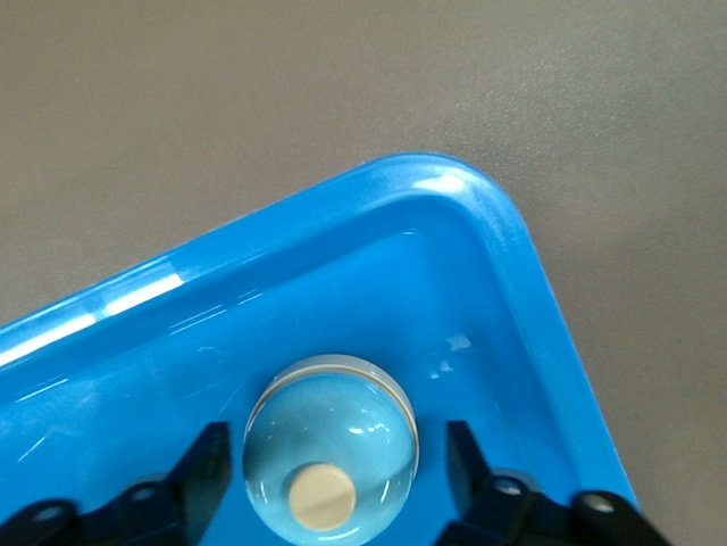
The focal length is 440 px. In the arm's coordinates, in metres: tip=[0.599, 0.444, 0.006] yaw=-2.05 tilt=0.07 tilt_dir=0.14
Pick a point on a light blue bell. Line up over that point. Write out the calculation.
Light blue bell: at (341, 398)
Going straight down, the gripper lands at: (337, 435)
Gap right in the image ≈ 0.005 m
Gap up in the image ≈ 0.022 m
Image right, in the arm's axes = (cos(yaw), sin(yaw)) = (cos(-2.05), sin(-2.05)) = (-0.461, -0.887)
Image up, in the arm's axes = (-sin(yaw), cos(yaw)) = (0.887, -0.461)
Move = gap right × image right + gap up × image up = 0.005 × (-0.461, -0.887) + 0.022 × (0.887, -0.461) = (0.017, -0.015) m
Target = tip + move = (0.599, 0.444) + (0.017, -0.015) = (0.616, 0.429) m
Distance to move = √(0.017² + (-0.015)²) = 0.023 m
Lined up before moving (within 0.02 m)? 0.023 ≥ 0.02, so no
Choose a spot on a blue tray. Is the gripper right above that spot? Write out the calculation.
Blue tray: at (511, 262)
Going straight down, the gripper lands at: (337, 435)
Gap right in the image ≈ 0.058 m
Gap up in the image ≈ 0.064 m
Image right, in the arm's axes = (cos(yaw), sin(yaw)) = (cos(-2.05), sin(-2.05)) = (-0.461, -0.887)
Image up, in the arm's axes = (-sin(yaw), cos(yaw)) = (0.887, -0.461)
Move = gap right × image right + gap up × image up = 0.058 × (-0.461, -0.887) + 0.064 × (0.887, -0.461) = (0.030, -0.081) m
Target = tip + move = (0.599, 0.444) + (0.030, -0.081) = (0.629, 0.363) m
Distance to move = √(0.030² + (-0.081)²) = 0.086 m
Lined up (within 0.02 m)? 0.086 ≥ 0.02, so no
